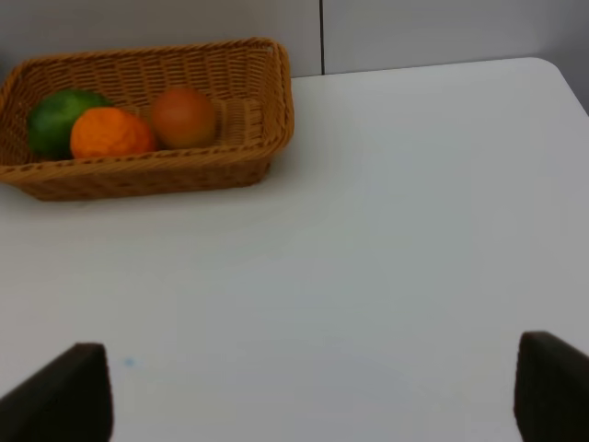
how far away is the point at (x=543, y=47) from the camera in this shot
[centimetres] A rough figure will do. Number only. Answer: 65
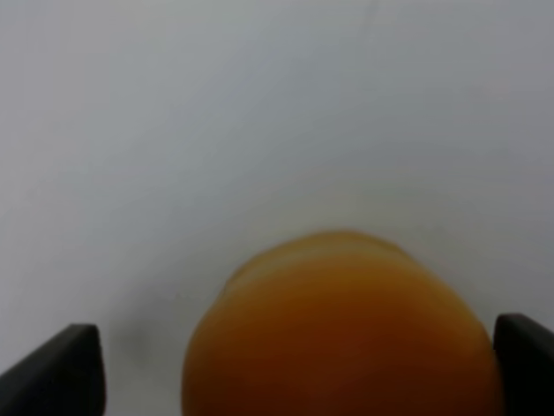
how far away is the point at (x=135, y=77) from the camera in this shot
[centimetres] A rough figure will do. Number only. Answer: 12
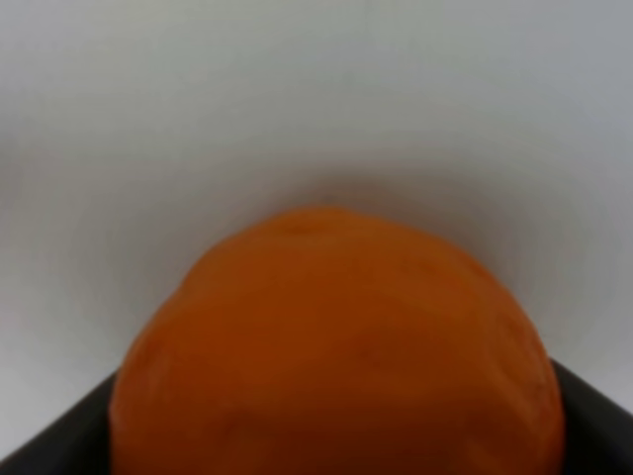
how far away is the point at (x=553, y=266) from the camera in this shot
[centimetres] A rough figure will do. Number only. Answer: 13
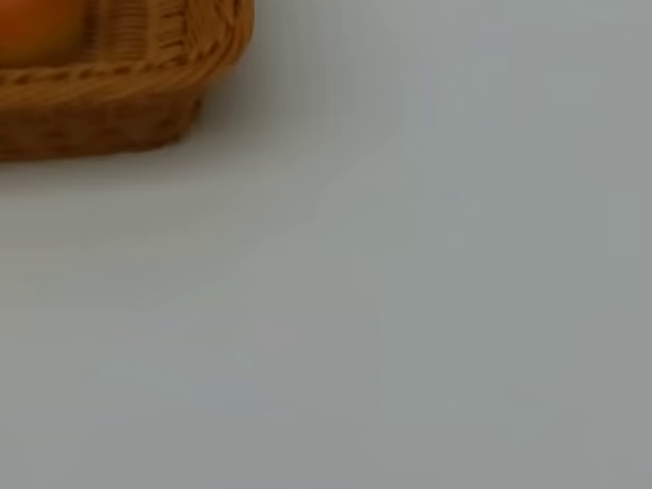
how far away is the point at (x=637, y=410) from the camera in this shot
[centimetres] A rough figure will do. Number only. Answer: 44
